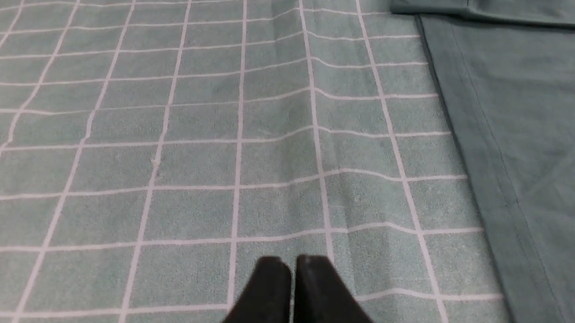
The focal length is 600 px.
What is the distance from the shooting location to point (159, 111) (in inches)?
15.37

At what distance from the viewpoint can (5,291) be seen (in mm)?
283

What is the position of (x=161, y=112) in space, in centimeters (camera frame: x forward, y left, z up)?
(39.0, 8.2, 3.2)

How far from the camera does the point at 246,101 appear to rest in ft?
1.297

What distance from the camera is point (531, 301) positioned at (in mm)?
269

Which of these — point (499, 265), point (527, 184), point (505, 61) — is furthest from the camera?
point (505, 61)

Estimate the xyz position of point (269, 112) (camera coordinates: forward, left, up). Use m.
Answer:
(0.384, 0.012, 0.031)

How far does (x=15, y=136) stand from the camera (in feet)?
1.229

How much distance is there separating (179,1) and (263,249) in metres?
0.298

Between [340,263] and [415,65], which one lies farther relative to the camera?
[415,65]

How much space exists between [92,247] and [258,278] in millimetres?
223

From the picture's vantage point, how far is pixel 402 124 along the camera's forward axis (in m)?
0.369

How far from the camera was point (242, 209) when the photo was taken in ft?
1.046

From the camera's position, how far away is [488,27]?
45.2 centimetres

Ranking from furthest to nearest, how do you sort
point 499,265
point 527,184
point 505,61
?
point 505,61 > point 527,184 > point 499,265

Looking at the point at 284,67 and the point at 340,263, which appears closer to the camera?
the point at 340,263

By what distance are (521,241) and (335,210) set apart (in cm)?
9.1

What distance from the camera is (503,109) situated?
375 millimetres

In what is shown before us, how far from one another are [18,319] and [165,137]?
0.138 metres

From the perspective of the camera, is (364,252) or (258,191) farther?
(258,191)

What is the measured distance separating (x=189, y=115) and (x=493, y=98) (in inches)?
7.63

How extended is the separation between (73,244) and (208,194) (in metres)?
0.073

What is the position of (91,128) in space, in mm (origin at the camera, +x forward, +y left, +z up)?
(379, 124, 21)
